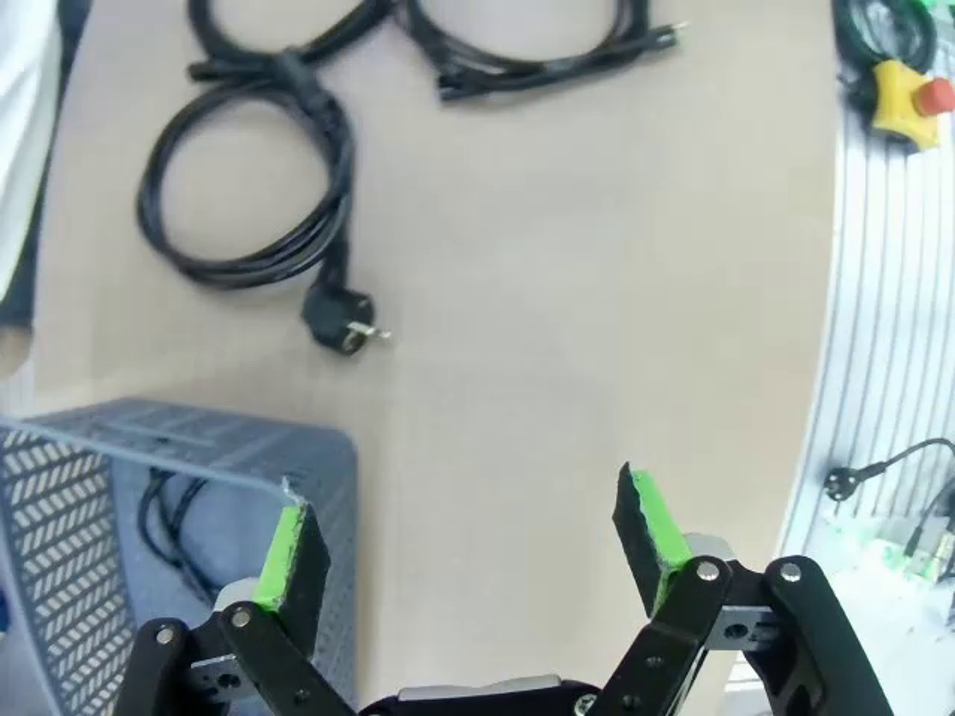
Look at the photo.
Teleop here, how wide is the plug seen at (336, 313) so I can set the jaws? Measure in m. I'd estimate 0.039 m.
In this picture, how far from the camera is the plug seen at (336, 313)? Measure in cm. It's 29.9 cm away.
